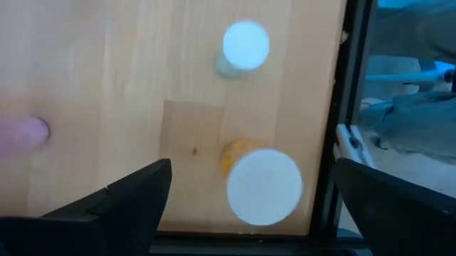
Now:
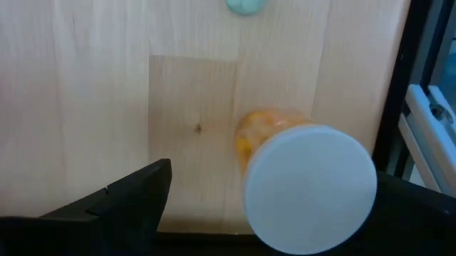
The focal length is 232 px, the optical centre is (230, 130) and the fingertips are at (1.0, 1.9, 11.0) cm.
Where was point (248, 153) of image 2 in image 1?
[229, 167]
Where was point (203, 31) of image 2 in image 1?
[201, 86]
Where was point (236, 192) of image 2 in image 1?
[220, 200]
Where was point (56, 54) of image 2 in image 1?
[101, 95]
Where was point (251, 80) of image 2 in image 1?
[232, 119]
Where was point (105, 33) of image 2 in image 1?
[136, 84]
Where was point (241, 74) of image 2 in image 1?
[225, 115]
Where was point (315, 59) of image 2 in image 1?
[274, 107]
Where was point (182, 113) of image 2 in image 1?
[184, 140]
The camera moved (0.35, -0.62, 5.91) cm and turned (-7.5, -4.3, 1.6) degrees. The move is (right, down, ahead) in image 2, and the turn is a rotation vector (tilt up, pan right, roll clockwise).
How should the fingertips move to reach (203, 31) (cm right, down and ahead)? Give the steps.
Same point in image 1: (201, 86)
Lens distortion: small
Corrected for the turn = (201, 86) rotated by (7.5, 4.3, -1.6) degrees = (216, 55)
Disparity in y = 55 - 31 = 24 px
Pixels from centre = 55 - 130 = -75 px
Depth = (focal length * move down - pixels from centre * move ahead) / disparity = (232 * (-0.62) - (-75) * 5.91) / 24 = (-143.84 - (-443.25)) / 24 = 299.41 / 24 = 12.5 cm
Right of the camera = (x - centre x) * depth / focal length = (203 - 230) * 12.5 / 232 = -1.5 cm
Down from the camera = (y - centre y) * depth / focal length = (31 - 130) * 12.5 / 232 = -5.3 cm
From the fingertips = (right, down, depth) - fingertips = (-1.5, -5.3, 12.5) - (1.0, 1.9, 11.0) = (-2.5, -7.2, 1.5) cm
Would the fingertips close on that exact spot? no
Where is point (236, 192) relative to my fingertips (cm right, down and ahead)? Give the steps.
Same point in image 1: (220, 200)
Lens distortion: small
Corrected for the turn = (220, 200) rotated by (7.5, 4.3, -1.6) degrees = (239, 168)
Disparity in y = 168 - 192 = -24 px
Pixels from centre = 168 - 130 = 38 px
Depth = (focal length * move down - pixels from centre * move ahead) / disparity = (232 * (-0.62) - 38 * 5.91) / (-24) = (-143.84 - 224.58) / (-24) = -368.42 / (-24) = 15.4 cm
Right of the camera = (x - centre x) * depth / focal length = (236 - 230) * 15.4 / 232 = 0.4 cm
Down from the camera = (y - centre y) * depth / focal length = (192 - 130) * 15.4 / 232 = 4.1 cm
From the fingertips = (right, down, depth) - fingertips = (0.4, 4.1, 15.4) - (1.0, 1.9, 11.0) = (-0.6, 2.2, 4.4) cm
Would the fingertips close on that exact spot? no
